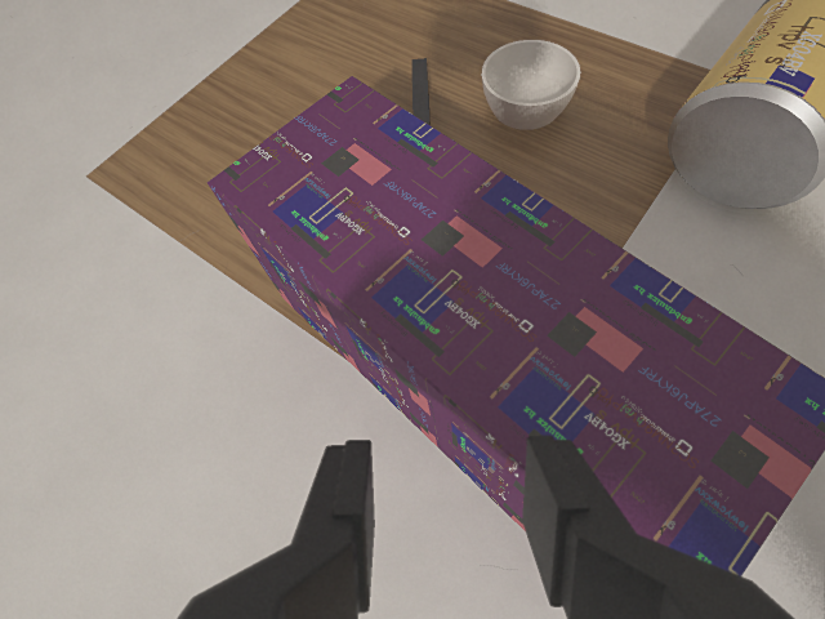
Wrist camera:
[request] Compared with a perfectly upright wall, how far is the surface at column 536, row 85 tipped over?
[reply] approx. 90°
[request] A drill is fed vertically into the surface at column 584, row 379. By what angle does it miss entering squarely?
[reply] approx. 0°
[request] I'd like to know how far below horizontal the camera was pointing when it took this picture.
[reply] approx. 62°
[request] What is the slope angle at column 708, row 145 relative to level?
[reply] approx. 90°
